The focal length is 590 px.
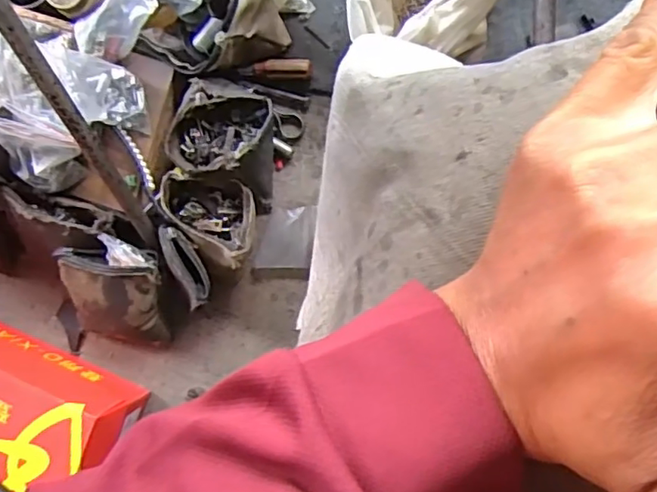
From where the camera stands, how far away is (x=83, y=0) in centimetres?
56.6

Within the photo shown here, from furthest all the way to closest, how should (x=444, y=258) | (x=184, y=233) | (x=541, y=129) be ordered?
(x=184, y=233) → (x=444, y=258) → (x=541, y=129)

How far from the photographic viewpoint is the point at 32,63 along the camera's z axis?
0.403 meters

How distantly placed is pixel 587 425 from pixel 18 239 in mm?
638

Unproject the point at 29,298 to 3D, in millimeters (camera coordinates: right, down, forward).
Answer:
(-349, 61, 697)

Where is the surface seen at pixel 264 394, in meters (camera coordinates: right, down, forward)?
(-0.020, 0.047, 0.187)

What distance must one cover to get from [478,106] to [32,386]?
52.5 centimetres

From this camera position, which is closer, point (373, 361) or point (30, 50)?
point (373, 361)

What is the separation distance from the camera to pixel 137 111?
57.0 cm

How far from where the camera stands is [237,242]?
0.579 m

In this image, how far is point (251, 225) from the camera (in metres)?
0.589

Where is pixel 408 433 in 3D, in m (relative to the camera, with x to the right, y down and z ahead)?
(0.024, 0.055, 0.174)

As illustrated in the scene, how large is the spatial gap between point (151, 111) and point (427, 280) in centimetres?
43.4

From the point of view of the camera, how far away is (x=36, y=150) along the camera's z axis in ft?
1.853

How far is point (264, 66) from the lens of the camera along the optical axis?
1.989ft

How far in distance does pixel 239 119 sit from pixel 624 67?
46.5cm

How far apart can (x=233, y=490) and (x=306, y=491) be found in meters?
0.021

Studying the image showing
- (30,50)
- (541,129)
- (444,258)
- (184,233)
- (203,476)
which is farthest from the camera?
(184,233)

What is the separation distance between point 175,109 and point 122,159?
7.3cm

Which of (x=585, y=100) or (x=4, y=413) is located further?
(x=4, y=413)

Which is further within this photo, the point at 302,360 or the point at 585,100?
the point at 302,360

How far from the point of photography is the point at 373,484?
17.4cm

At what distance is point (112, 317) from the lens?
2.021ft
